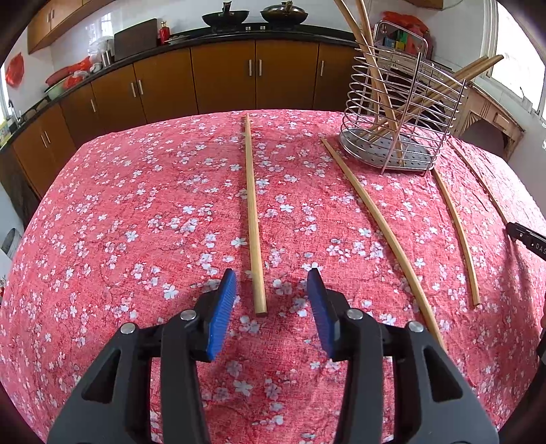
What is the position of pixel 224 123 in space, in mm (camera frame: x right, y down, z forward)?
(-64, -132, 255)

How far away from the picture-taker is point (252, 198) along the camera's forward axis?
0.163 meters

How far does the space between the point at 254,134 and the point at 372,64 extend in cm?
15.5

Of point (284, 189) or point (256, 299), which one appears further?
point (284, 189)

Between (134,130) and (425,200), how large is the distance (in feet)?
1.330

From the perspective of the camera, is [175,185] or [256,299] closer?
[256,299]

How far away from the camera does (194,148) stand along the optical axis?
21.5cm

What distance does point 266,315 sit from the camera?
11.0 cm

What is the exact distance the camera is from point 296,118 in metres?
0.270

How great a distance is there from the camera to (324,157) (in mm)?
208

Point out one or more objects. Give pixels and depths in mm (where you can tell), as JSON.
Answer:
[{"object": "wire holder", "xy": [403, 116]}, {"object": "floral tablecloth", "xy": [136, 205], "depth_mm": 160}]

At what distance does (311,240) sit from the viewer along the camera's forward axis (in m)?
0.143

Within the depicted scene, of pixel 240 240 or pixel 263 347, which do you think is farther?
pixel 240 240

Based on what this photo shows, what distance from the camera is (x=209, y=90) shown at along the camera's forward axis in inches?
40.52

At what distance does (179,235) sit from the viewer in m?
0.142

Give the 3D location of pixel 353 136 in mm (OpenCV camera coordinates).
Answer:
(96, -101, 223)

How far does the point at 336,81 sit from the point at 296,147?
3.980ft

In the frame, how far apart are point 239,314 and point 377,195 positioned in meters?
0.153
